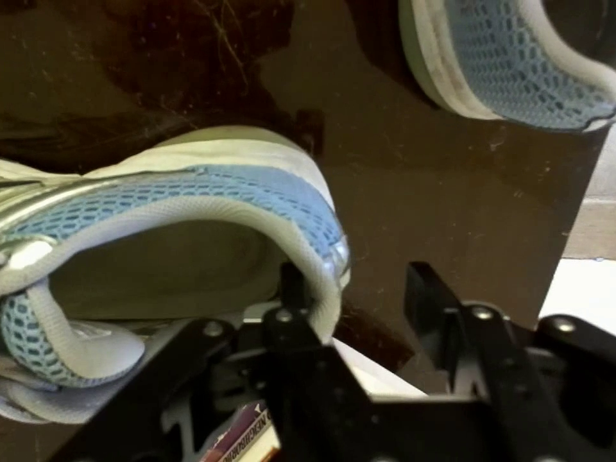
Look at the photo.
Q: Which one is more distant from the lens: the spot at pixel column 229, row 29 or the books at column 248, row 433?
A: books at column 248, row 433
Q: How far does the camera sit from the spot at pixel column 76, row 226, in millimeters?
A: 120
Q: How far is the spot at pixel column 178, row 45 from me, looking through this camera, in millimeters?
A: 205
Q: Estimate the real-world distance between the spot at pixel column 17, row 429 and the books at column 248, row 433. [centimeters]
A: 14.1
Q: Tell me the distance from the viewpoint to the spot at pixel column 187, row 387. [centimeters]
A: 9.5
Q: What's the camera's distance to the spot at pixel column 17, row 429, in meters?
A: 0.268
